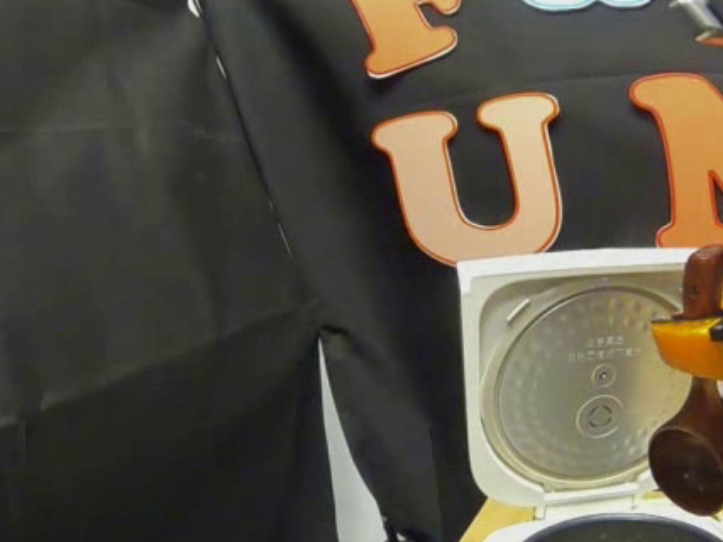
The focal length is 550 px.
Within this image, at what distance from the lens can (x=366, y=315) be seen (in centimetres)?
102.4

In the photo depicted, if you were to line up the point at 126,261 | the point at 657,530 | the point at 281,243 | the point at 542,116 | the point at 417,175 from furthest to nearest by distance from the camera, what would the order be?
1. the point at 281,243
2. the point at 417,175
3. the point at 542,116
4. the point at 126,261
5. the point at 657,530

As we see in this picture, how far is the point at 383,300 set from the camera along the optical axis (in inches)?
39.95

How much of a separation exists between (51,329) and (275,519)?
606 mm

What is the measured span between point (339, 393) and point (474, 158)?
0.568m

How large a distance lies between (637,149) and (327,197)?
1.852 feet

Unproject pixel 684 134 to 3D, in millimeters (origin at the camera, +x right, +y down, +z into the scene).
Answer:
(471, -249, 672)

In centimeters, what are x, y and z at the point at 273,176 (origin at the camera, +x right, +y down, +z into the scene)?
(-16.5, -21.1, 103.3)

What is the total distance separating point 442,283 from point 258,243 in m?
0.337

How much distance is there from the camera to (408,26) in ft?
2.922

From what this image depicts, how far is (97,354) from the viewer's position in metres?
0.603

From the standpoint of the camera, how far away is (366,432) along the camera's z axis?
104.1 centimetres

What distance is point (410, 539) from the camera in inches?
41.54

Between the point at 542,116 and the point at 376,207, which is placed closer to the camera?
the point at 542,116

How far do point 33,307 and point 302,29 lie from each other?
81.3 cm

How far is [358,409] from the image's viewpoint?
103.9 cm

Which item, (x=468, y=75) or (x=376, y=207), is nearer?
(x=468, y=75)

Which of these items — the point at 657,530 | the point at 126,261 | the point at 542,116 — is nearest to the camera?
the point at 657,530

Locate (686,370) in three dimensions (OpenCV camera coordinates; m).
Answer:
(0.208, 0.059, 0.294)

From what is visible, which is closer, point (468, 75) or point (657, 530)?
point (657, 530)

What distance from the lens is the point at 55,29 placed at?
70.1 cm

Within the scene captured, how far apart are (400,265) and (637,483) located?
648 millimetres

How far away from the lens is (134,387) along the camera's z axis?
0.639m
